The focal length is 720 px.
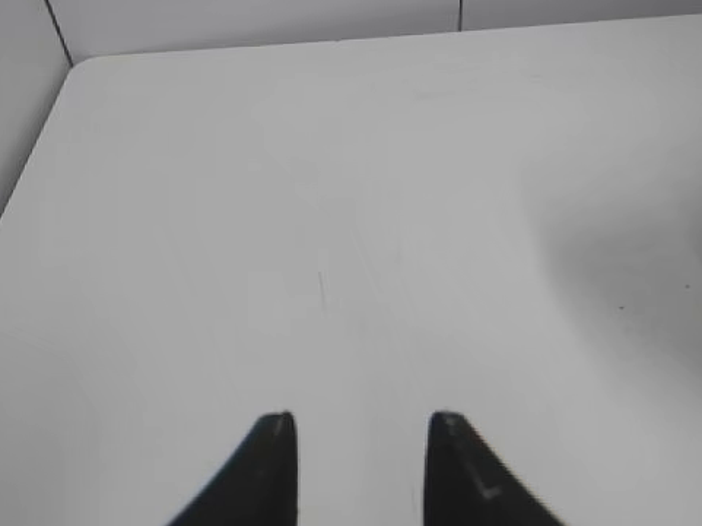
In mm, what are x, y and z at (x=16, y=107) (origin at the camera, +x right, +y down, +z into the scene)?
(-282, -131, 609)

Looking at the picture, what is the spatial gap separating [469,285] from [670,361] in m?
0.13

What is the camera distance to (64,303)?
0.48m

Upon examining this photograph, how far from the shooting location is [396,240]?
1.646 ft

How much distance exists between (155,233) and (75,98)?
0.21 meters

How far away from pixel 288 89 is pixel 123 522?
0.40 meters

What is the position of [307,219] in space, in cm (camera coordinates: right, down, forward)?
(-3.2, -3.1, 52.1)

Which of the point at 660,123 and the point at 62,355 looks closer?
the point at 62,355

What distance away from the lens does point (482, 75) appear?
0.64 meters

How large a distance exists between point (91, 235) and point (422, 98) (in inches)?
11.67

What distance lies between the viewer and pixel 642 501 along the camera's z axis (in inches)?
14.30

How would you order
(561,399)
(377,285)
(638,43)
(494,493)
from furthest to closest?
1. (638,43)
2. (377,285)
3. (561,399)
4. (494,493)

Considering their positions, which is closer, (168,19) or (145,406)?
(145,406)

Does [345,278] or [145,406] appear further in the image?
[345,278]

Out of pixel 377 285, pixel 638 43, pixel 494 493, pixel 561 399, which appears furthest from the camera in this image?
pixel 638 43

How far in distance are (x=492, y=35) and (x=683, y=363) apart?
38.8 cm

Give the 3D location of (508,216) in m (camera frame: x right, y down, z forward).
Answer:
(0.112, -0.033, 0.512)

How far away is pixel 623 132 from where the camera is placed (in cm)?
57.3

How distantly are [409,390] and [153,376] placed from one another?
15.4cm

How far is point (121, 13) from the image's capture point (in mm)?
684

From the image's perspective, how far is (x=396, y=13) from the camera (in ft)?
2.33

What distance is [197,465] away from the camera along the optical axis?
38.8cm

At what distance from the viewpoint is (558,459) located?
38.1 cm
